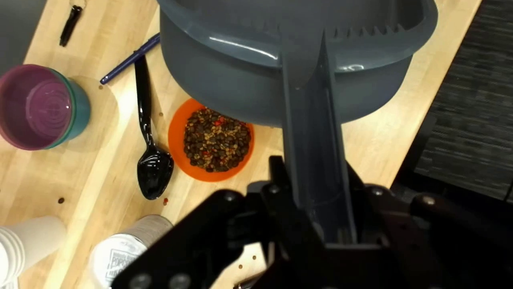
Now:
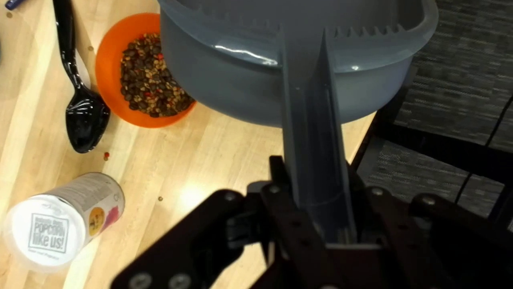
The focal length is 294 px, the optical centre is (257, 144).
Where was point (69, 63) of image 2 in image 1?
[145, 125]
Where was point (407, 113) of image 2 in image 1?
[428, 161]
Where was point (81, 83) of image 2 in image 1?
[152, 141]
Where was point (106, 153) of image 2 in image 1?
[166, 199]
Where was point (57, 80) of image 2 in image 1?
[132, 138]
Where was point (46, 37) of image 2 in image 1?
[127, 104]
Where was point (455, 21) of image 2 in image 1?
[471, 76]
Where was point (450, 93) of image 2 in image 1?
[470, 143]
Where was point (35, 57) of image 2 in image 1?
[116, 119]
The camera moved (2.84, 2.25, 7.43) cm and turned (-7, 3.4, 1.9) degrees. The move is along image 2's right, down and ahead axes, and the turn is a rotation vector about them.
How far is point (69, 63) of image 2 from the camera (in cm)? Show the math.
Match in image 1: (145, 125)
Lens distortion: small
Without the rotation = (145, 125) rotated by (7, -3.4, -1.9) degrees = (121, 92)
Disparity in x = 121 - 69 = 52 px
Pixels from centre = 121 - 257 = -136 px
Depth = (focal length * move right - pixels from centre * move ahead) / disparity = (294 * 2.84 - (-136) * 7.43) / 52 = (834.96 - (-1010.48)) / 52 = 1845.44 / 52 = 35.5 cm
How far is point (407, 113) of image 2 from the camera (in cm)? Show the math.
Match in image 1: (428, 161)
Lens distortion: small
Without the rotation = (428, 161) rotated by (7, -3.4, -1.9) degrees = (406, 120)
Disparity in y = 120 - 113 = 7 px, too small to triangulate
Depth ≈ 137.4 cm
